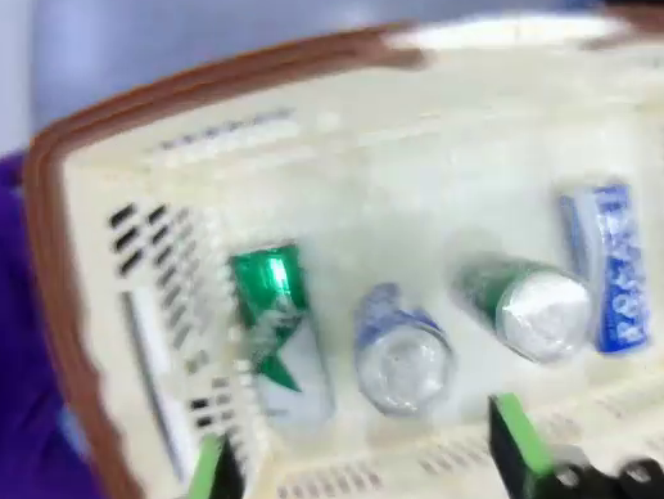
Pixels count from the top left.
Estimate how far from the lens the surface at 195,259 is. 30.0 cm, roughly.
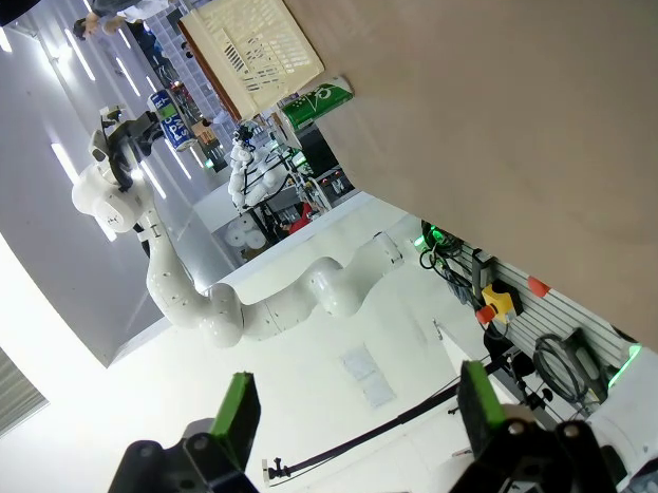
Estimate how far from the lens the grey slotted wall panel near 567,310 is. 60.6 cm, roughly.
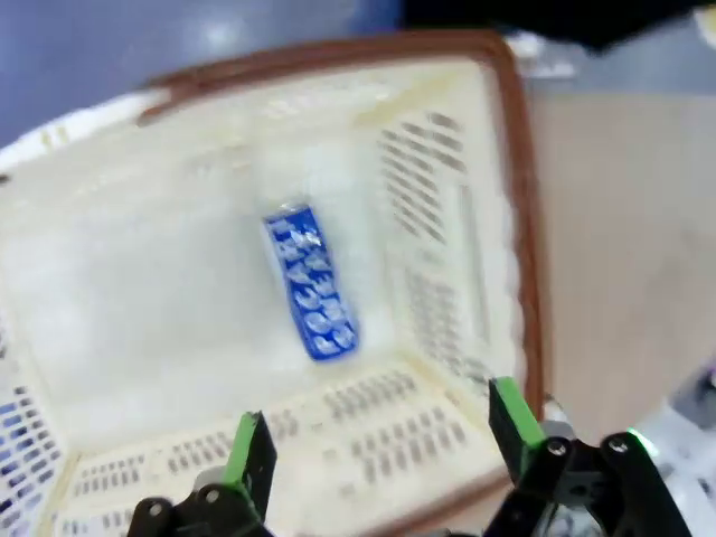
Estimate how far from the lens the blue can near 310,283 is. 28.9 cm, roughly.
